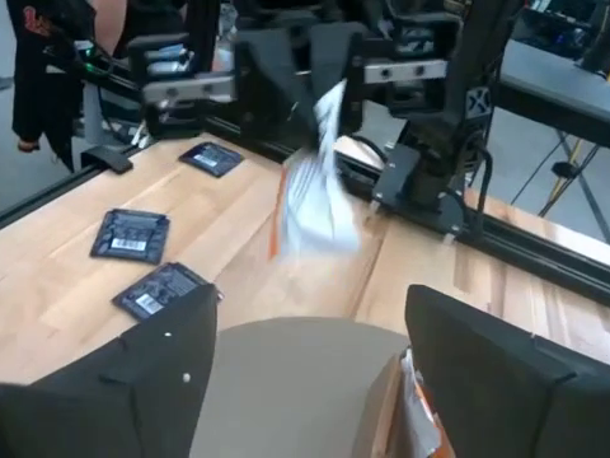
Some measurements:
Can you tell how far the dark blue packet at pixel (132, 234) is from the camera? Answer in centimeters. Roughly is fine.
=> 42 centimeters
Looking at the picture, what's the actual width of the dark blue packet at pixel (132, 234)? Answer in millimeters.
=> 64 millimeters
